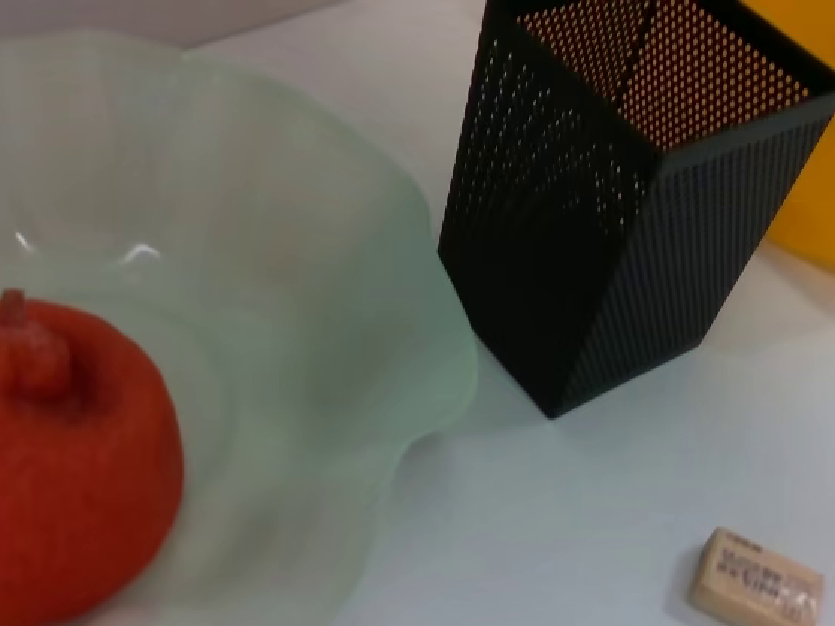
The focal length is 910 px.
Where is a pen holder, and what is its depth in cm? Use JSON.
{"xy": [622, 196], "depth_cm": 22.7}
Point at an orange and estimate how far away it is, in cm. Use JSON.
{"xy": [63, 463], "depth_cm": 19.9}
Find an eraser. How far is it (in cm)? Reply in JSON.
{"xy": [759, 587], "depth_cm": 25.2}
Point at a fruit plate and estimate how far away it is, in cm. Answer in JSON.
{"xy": [354, 375], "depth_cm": 26.4}
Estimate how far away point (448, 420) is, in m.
0.223
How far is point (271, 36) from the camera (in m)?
0.402
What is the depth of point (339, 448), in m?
0.245
